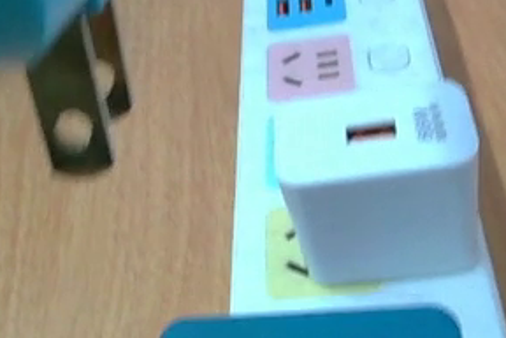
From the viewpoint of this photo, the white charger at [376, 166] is 167 millimetres away.
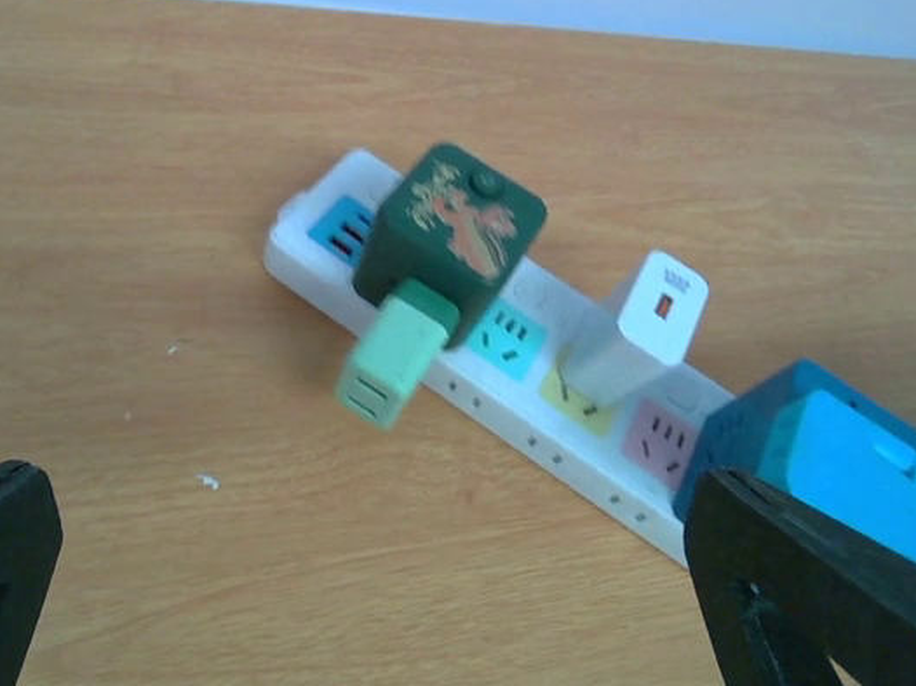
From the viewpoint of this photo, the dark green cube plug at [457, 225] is 256 millimetres away.
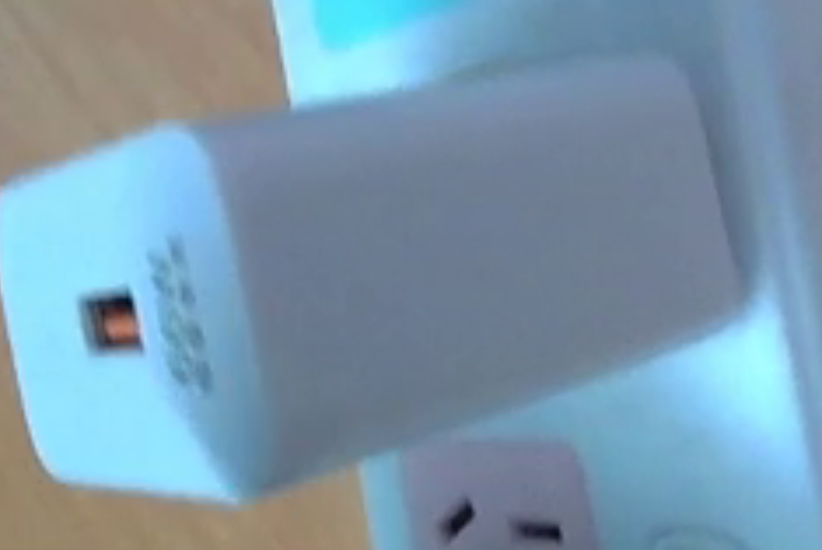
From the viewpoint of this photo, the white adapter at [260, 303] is 102 millimetres away.
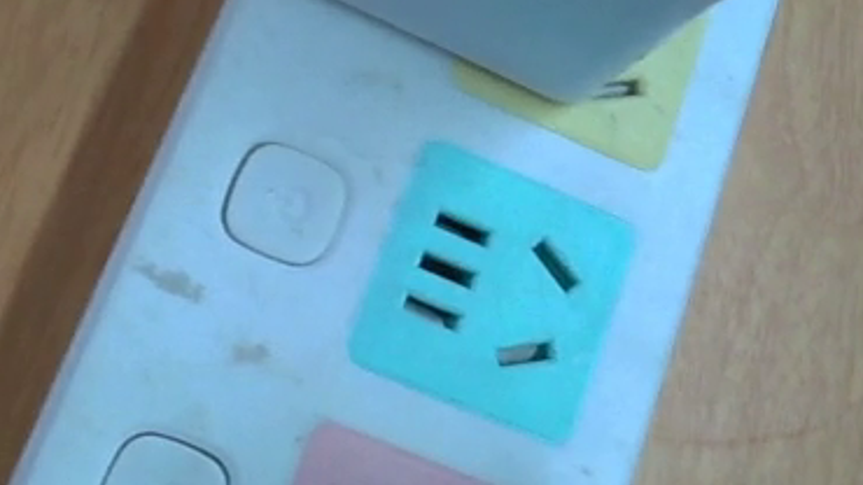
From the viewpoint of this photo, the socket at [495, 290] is 126 millimetres away.
